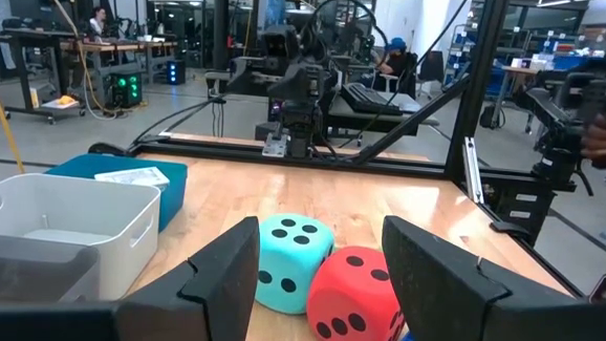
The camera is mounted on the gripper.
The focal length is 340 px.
Prompt: Give the horizontal offset in the image from the fingertips to the red die at [353, 311]. (in cm) Round it. Return JSON. Positive means right.
Response: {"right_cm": 5}

Prompt: Along the tool's pointing axis, how far past the tip is the red die at [353, 311], in cm? Round it. Return JSON.
Response: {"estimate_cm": 13}

